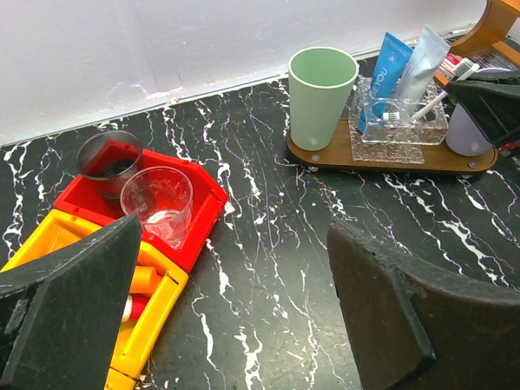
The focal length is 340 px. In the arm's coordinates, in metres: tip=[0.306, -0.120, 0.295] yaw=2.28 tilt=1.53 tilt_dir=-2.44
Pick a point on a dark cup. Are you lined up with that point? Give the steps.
Dark cup: at (108, 159)
Where the gripper would land, going straight down: (243, 359)
Offset right in the picture ≈ -0.180 m
Offset up in the picture ≈ 0.232 m
Picture right, in the arm's axes = (cos(yaw), sin(yaw)) = (cos(2.28), sin(2.28)) = (-0.651, 0.759)
Picture up, in the arm's axes = (-sin(yaw), cos(yaw)) = (-0.759, -0.651)
Move = offset right × picture right + offset up × picture up = -0.180 × (-0.651, 0.759) + 0.232 × (-0.759, -0.651) = (-0.059, -0.288) m
Goal = tip + move = (0.306, -0.120) + (-0.059, -0.288) = (0.247, -0.408) m
Length of the move = √((-0.059)² + (-0.288)²) = 0.294 m
Lined up (within 0.02 m)? 0.294 ≥ 0.02, so no
